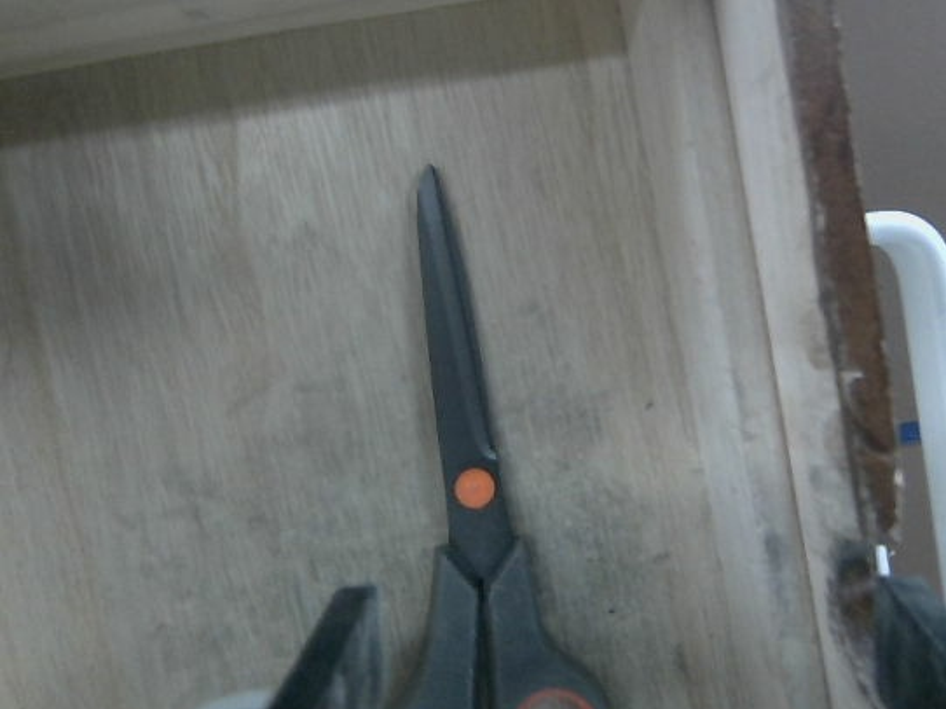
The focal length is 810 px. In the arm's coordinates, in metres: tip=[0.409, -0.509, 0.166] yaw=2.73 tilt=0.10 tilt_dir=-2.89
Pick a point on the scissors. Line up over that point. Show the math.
Scissors: pixel (491, 667)
Going straight down, the gripper lands at: (593, 518)
Error right in the picture ~ -0.027 m
Error up in the picture ~ -0.035 m
Picture right, in the arm's axes = (cos(yaw), sin(yaw)) = (cos(2.73), sin(2.73)) = (-0.916, 0.400)
Picture up, in the arm's axes = (-sin(yaw), cos(yaw)) = (-0.400, -0.916)
Move = error right * picture right + error up * picture up = -0.027 * (-0.916, 0.400) + (-0.035) * (-0.400, -0.916) = (0.039, 0.021) m
Goal = tip + move = (0.409, -0.509) + (0.039, 0.021) = (0.448, -0.488) m
Length of the move = sqrt(0.039**2 + 0.021**2) = 0.044 m
Already lined up (within 0.02 m)? 0.044 >= 0.02, so no
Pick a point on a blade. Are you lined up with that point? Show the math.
Blade: pixel (482, 536)
Going straight down, the gripper lands at: (593, 518)
Error right in the picture ~ -0.029 m
Error up in the picture ~ -0.002 m
Picture right, in the arm's axes = (cos(yaw), sin(yaw)) = (cos(2.73), sin(2.73)) = (-0.916, 0.400)
Picture up, in the arm's axes = (-sin(yaw), cos(yaw)) = (-0.400, -0.916)
Move = error right * picture right + error up * picture up = -0.029 * (-0.916, 0.400) + (-0.002) * (-0.400, -0.916) = (0.027, -0.010) m
Goal = tip + move = (0.409, -0.509) + (0.027, -0.010) = (0.436, -0.519) m
Length of the move = sqrt(0.027**2 + (-0.010)**2) = 0.029 m
Lined up (within 0.02 m)? 0.029 >= 0.02, so no
